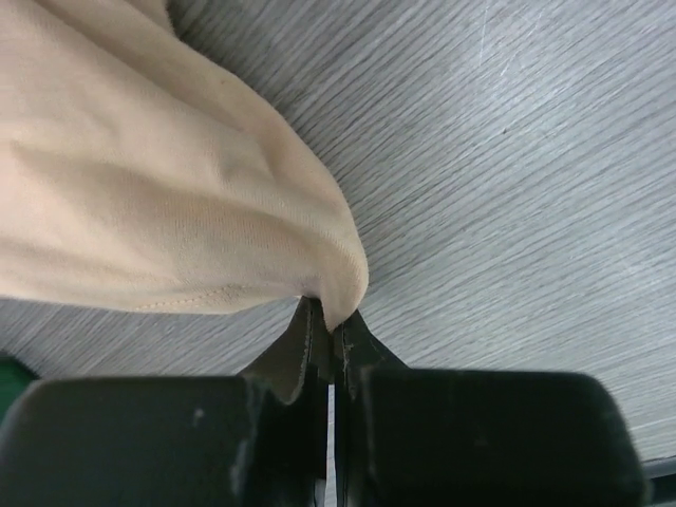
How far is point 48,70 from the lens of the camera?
103mm

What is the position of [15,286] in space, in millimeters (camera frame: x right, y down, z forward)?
(-111, 11, 140)

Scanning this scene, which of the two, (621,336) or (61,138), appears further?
(621,336)

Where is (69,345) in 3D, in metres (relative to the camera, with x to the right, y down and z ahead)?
(-0.127, 0.043, 0.194)

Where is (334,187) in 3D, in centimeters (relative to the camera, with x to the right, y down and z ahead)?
(-0.1, -2.0, 12.2)

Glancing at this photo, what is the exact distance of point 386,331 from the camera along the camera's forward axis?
0.537 feet

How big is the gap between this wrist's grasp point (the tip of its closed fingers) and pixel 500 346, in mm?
70

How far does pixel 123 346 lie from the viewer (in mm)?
190

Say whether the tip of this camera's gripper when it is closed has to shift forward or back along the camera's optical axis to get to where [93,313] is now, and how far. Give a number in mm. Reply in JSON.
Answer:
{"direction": "forward", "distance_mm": 29}

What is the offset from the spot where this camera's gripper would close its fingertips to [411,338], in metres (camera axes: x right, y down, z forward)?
(0.032, 0.015, 0.015)

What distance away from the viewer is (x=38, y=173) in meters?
0.117

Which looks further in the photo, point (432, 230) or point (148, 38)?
point (432, 230)

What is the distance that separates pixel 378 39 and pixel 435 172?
0.040 meters

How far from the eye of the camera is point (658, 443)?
185mm

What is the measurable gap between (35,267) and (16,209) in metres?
0.022

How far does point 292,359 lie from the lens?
0.287 feet

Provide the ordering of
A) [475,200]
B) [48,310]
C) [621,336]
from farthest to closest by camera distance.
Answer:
[48,310]
[621,336]
[475,200]

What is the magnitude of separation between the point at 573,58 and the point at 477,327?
0.095m

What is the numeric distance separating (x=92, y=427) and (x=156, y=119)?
3.77 inches

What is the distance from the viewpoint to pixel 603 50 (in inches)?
3.93

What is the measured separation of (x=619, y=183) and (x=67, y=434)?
13.9cm

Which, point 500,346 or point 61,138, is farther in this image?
point 500,346

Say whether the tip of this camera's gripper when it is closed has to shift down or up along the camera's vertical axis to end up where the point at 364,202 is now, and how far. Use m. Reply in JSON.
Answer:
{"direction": "up", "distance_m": 0.035}

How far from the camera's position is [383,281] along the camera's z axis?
149mm

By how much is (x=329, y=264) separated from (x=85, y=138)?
0.077 m

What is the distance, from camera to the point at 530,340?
0.158 metres

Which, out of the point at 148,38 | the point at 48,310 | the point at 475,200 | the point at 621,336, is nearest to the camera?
the point at 148,38
